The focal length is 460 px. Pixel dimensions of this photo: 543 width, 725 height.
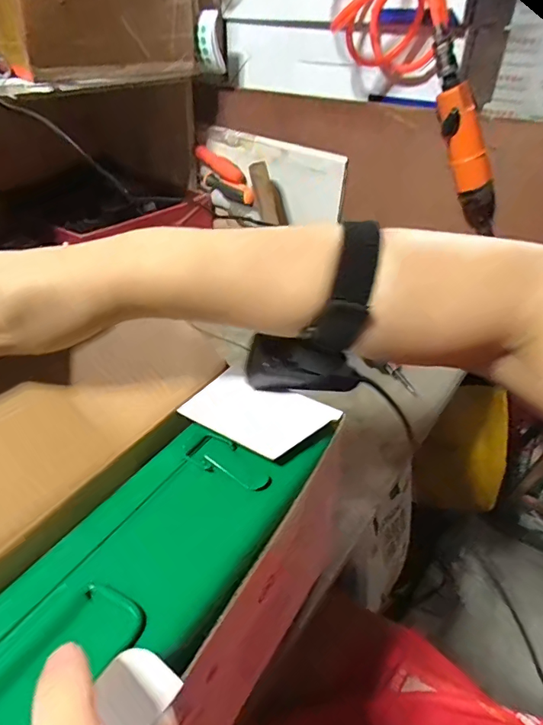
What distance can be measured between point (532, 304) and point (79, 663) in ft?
0.78

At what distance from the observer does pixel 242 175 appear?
28.86 inches

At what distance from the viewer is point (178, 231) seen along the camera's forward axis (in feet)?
0.77

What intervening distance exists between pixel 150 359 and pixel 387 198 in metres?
0.48

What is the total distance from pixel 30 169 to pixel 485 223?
67.5cm

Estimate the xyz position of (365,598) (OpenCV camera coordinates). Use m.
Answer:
(0.135, 0.339, 0.661)

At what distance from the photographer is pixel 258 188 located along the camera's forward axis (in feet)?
2.24

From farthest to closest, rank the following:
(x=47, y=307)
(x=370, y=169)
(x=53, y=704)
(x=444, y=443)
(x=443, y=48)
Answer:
(x=444, y=443)
(x=370, y=169)
(x=443, y=48)
(x=47, y=307)
(x=53, y=704)

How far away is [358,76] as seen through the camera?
0.58m

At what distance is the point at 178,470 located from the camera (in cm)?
25.5

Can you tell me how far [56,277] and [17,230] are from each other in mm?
591

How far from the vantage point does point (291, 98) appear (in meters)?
0.65

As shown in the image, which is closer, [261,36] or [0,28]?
[0,28]

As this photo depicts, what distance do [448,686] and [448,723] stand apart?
0.04 metres

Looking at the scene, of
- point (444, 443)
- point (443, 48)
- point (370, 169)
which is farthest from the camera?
point (444, 443)

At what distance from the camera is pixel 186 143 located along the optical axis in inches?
29.78

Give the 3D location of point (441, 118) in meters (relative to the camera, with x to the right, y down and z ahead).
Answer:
(0.190, -0.272, 0.514)

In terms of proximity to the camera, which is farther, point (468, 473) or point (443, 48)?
point (468, 473)

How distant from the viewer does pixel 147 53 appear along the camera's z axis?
574mm

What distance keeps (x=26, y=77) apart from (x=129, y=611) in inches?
22.33

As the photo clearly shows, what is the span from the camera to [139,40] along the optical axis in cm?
55.7

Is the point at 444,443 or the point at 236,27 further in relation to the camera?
the point at 444,443

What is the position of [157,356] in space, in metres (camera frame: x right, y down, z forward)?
(-0.072, -0.004, 0.291)
